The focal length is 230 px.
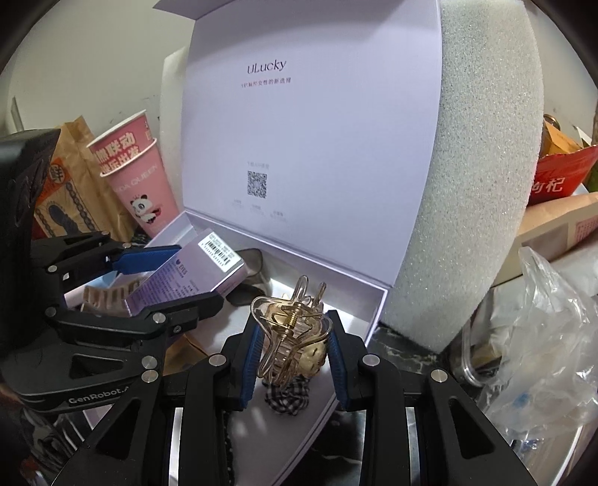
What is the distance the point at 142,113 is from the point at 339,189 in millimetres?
239

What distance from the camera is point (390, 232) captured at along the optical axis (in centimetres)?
12.6

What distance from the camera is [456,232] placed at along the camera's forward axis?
103 mm

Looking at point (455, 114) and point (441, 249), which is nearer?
point (455, 114)

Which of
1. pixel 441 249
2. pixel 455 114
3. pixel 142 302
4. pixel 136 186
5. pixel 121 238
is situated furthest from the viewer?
pixel 121 238

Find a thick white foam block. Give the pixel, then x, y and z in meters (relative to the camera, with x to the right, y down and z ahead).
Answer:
(474, 187), at (0.091, -0.034, 0.087)

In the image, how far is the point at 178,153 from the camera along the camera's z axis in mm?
216

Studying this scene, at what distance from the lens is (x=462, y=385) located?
13.0 centimetres

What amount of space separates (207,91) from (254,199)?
0.366ft

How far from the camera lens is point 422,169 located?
0.330 feet

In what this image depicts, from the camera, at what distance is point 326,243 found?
153mm

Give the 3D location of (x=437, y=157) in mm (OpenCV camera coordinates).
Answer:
(75, -51, 96)

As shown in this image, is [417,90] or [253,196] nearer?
[417,90]

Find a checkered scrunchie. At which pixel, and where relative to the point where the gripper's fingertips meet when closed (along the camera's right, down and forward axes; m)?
(289,396), offset (-0.004, 0.057, 0.004)

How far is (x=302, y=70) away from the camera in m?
0.109

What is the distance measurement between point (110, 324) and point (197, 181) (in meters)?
0.163

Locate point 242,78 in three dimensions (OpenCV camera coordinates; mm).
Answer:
(-40, -133, 132)

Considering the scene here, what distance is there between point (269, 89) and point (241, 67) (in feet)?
0.124

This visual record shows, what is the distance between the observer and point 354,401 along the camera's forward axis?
0.063m
